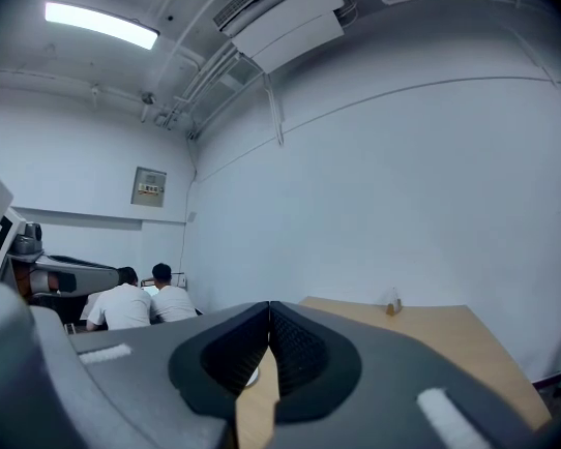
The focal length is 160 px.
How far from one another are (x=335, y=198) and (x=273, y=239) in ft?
1.813

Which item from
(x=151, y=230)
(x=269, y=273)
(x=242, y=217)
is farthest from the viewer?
(x=151, y=230)

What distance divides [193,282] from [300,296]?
170.3cm

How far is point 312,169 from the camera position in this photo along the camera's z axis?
41.84 inches

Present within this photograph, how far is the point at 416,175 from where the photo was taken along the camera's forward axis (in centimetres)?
69.0

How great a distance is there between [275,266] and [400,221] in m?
0.881

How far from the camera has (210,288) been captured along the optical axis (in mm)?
1698

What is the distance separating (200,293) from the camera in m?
1.842

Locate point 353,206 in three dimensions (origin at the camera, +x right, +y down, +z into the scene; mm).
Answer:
(435, -109, 891)

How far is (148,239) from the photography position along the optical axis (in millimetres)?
1628

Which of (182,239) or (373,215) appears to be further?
(182,239)

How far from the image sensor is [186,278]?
199.2 centimetres

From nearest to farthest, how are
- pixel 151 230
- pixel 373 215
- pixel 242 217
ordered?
pixel 373 215, pixel 242 217, pixel 151 230

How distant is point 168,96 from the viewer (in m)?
1.371

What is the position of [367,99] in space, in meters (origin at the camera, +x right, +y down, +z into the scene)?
(0.600, -0.848, 0.835)

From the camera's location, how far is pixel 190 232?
2.029 meters

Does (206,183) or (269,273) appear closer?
(269,273)

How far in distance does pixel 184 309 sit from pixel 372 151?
5.750 ft

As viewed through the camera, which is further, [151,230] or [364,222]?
[151,230]

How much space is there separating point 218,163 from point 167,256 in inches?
55.00

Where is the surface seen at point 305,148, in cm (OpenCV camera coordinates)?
(19.0, -56.4, 109.7)

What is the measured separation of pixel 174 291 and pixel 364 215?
5.047 ft

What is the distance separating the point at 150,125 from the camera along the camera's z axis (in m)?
1.570
